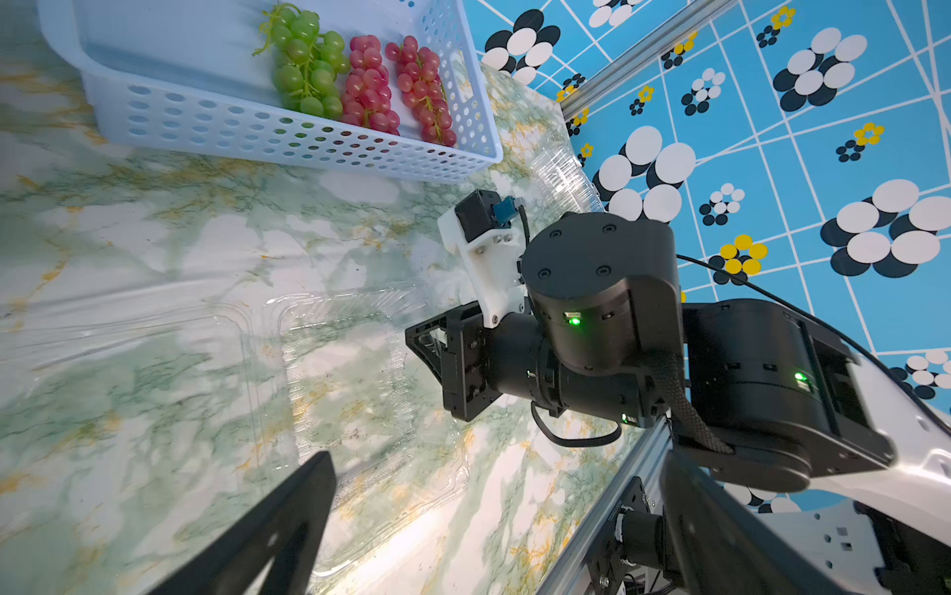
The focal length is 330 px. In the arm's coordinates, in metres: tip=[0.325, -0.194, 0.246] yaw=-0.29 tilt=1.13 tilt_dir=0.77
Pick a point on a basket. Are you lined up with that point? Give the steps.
Basket: pixel (150, 95)
Spot straight below the gripper: (261, 457)
Gap right in the image: about -0.119 m
Gap up in the image: about 0.176 m
Image right, in the arm's axes = (cos(yaw), sin(yaw)) = (cos(-0.29), sin(-0.29)) = (0.958, -0.286)
Image up, in the arm's axes = (-sin(yaw), cos(yaw)) = (0.286, 0.958)
Move = gap right * image right + gap up * image up = -0.119 * (0.958, -0.286) + 0.176 * (0.286, 0.958) = (-0.064, 0.203) m
Target = tip + move = (0.325, -0.194) + (-0.064, 0.203) = (0.261, 0.009) m
Distance to move = sqrt((-0.064)^2 + 0.203^2) = 0.213 m
Lined up (within 0.02 m)? 0.213 >= 0.02, so no
